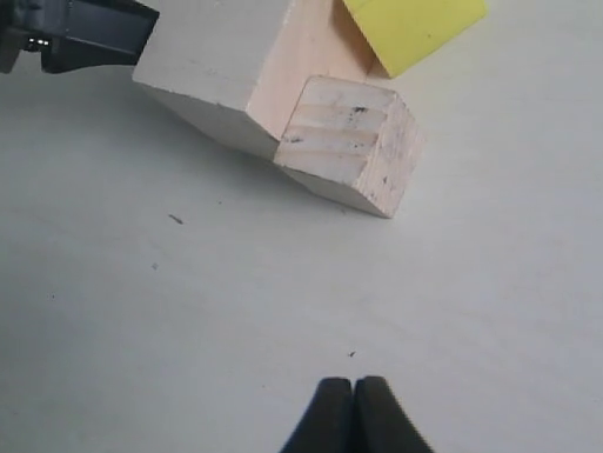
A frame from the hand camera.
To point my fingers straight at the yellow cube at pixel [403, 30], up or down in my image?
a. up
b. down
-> a.
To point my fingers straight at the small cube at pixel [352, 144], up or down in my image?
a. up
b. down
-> a.
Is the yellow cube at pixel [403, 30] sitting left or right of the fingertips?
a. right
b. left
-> a.
